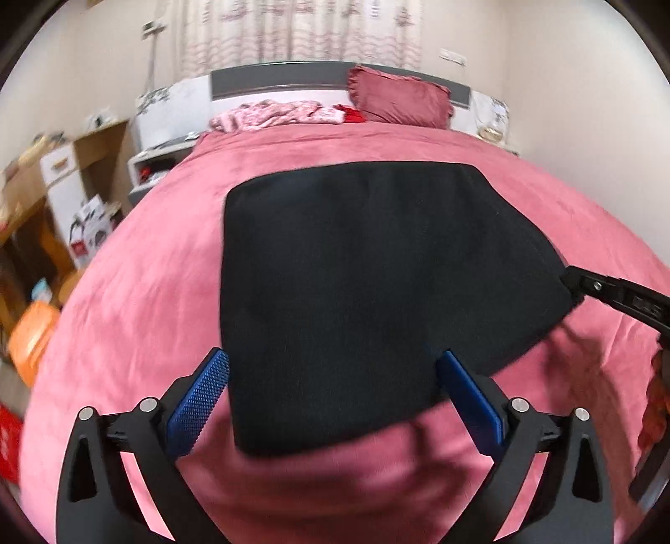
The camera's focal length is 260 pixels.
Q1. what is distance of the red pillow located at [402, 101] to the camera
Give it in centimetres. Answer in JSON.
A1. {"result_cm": 130.5}

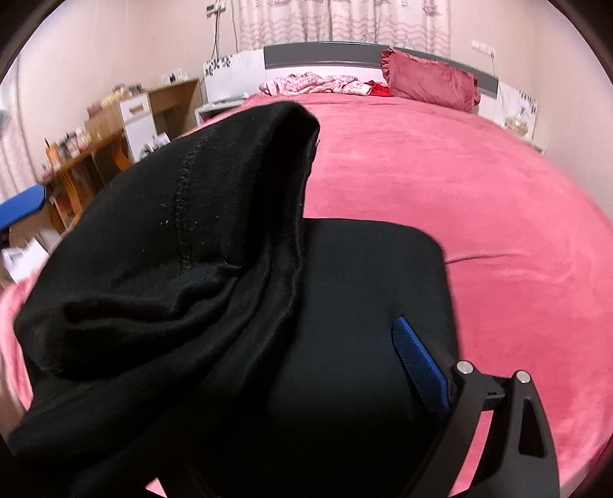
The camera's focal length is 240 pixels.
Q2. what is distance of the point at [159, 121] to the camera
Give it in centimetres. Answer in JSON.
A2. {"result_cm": 158.0}

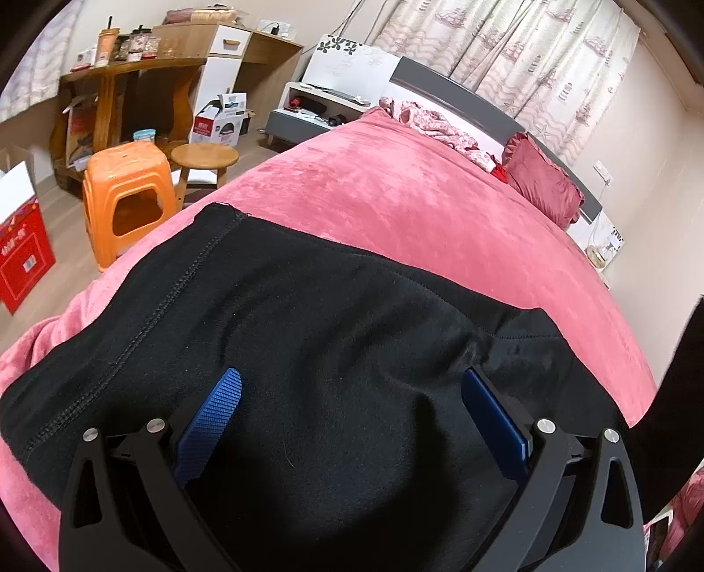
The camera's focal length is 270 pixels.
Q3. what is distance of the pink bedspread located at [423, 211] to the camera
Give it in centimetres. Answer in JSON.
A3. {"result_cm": 33.7}

